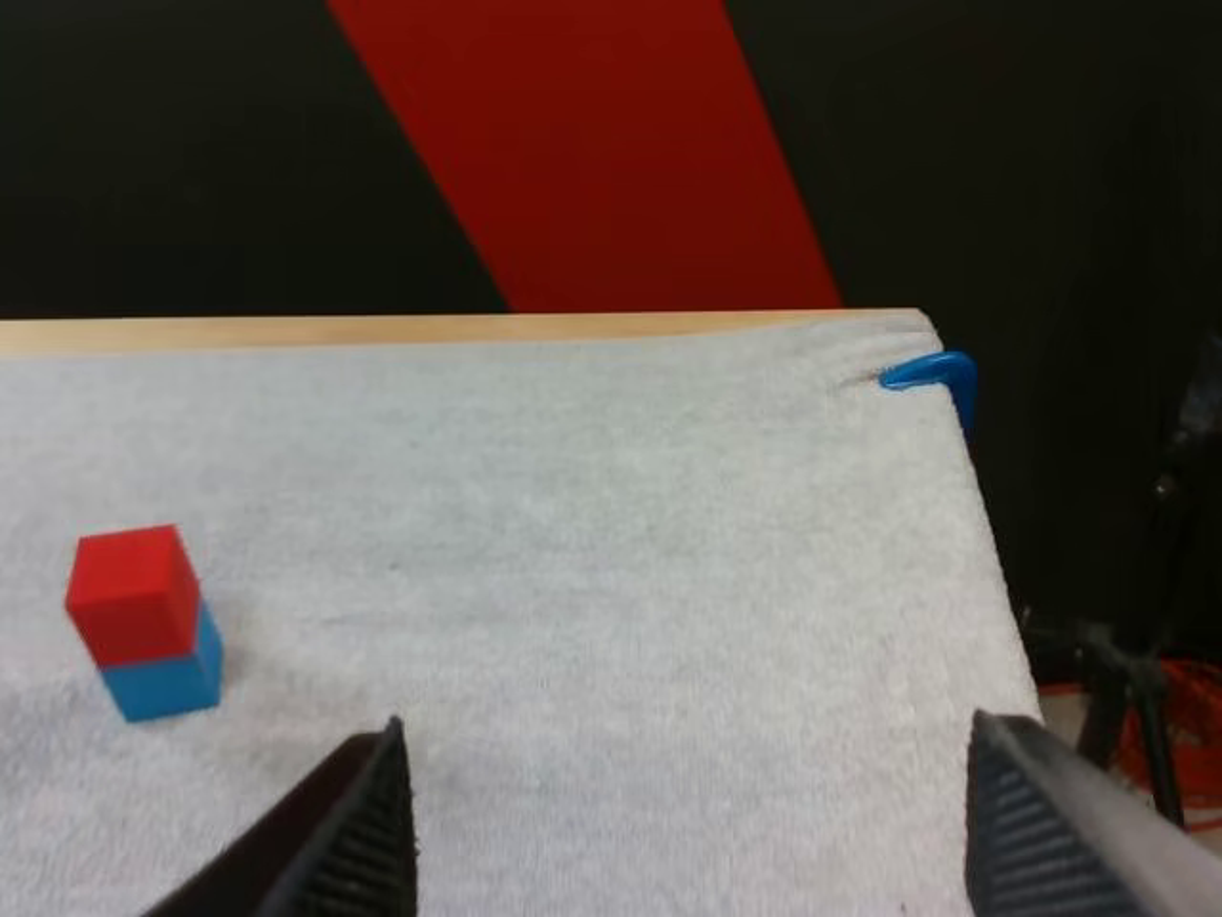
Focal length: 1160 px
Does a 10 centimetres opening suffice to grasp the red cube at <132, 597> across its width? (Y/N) Y
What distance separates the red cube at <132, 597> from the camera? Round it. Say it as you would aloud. forty-six centimetres
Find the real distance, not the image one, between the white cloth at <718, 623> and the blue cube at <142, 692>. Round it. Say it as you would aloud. twenty-five centimetres
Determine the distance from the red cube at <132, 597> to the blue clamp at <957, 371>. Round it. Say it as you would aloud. forty-five centimetres
